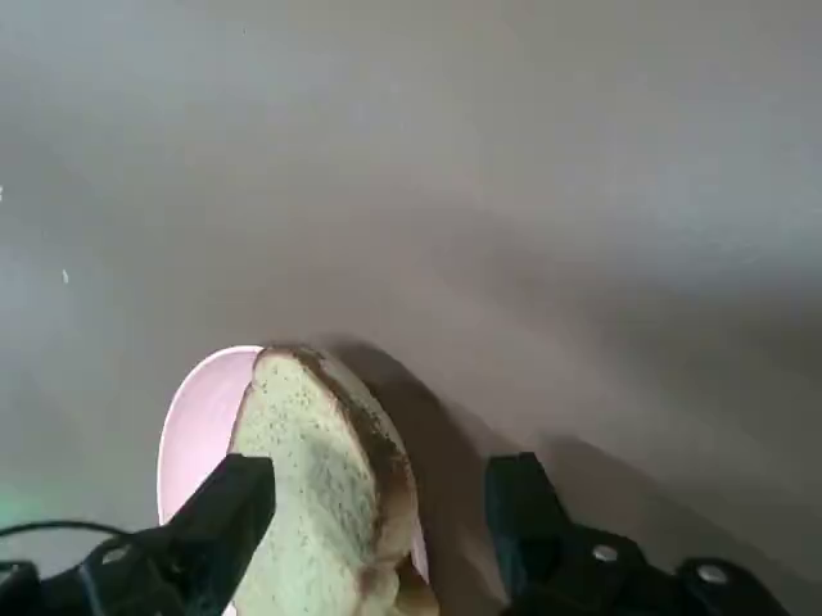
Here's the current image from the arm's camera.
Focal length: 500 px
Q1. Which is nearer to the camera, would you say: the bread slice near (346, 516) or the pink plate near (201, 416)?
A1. the bread slice

